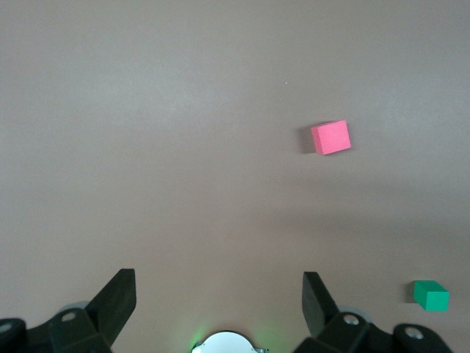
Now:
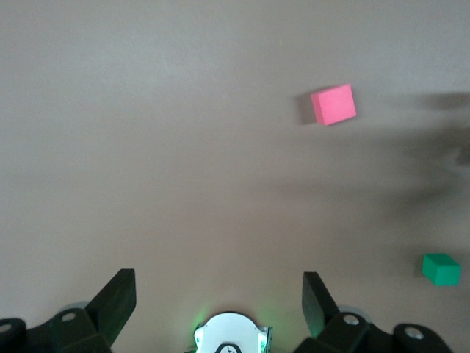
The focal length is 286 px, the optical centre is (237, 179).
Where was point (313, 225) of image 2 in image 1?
[310, 247]
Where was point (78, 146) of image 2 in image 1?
[99, 163]
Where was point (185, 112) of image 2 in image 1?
[198, 137]
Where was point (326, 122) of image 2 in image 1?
[324, 152]
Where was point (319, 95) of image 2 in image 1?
[318, 128]
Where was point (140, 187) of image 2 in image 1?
[151, 203]
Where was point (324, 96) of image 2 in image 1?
[322, 129]
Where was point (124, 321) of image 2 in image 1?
on the gripper
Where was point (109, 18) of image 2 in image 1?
[139, 54]
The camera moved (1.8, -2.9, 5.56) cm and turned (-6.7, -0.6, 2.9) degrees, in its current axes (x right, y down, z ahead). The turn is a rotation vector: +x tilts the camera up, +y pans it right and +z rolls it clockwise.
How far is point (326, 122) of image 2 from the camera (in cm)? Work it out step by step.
In image 1: (324, 152)
Lens distortion: small
With the camera's turn undone = (324, 152) rotated by (6.7, 0.6, -2.9) degrees = (327, 113)
Disparity in y = 113 - 122 = -9 px, too small to triangulate
Depth by eye ~ 52.8 cm
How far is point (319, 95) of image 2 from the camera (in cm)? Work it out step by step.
In image 1: (318, 128)
Lens distortion: small
With the camera's turn undone = (318, 128) rotated by (6.7, 0.6, -2.9) degrees = (320, 88)
Disparity in y = 88 - 95 = -7 px, too small to triangulate
Depth by eye ~ 51.6 cm
